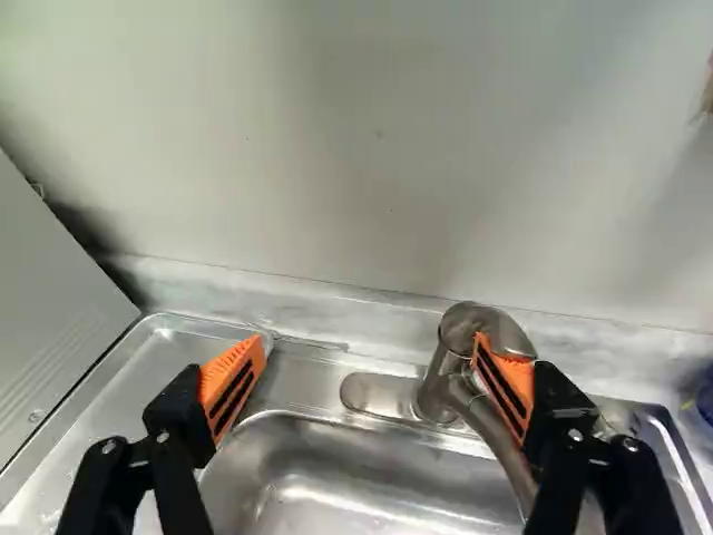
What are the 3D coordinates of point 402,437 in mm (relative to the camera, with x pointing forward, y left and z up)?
(331, -42, -195)

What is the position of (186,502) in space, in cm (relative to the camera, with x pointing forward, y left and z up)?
(8.2, 5.8, -7.0)

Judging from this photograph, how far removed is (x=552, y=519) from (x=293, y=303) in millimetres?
362

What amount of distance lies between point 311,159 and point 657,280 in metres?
0.396

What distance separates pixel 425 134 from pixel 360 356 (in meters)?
0.306

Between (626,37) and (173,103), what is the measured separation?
1.219ft

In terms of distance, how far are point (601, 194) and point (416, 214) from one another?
0.168 m

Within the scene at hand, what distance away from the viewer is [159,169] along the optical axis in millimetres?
307

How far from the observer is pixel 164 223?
0.367 meters

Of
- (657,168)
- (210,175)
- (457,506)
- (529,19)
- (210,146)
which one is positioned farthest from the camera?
(457,506)

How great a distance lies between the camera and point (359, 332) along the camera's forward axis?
0.410m

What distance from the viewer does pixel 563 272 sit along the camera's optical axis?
0.302 meters

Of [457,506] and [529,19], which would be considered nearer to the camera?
[529,19]

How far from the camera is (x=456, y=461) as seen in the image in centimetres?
33.2

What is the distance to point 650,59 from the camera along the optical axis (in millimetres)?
169

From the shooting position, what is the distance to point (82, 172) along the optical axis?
33.0 cm

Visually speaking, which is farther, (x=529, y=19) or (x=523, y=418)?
(x=529, y=19)

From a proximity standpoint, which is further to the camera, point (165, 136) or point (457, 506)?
point (457, 506)

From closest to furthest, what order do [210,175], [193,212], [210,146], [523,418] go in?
[523,418], [210,146], [210,175], [193,212]

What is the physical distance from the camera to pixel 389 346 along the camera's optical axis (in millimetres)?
413

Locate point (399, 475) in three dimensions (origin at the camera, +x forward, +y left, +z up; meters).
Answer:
(0.391, -0.045, -0.287)

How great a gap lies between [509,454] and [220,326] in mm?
418

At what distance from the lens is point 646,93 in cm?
18.2
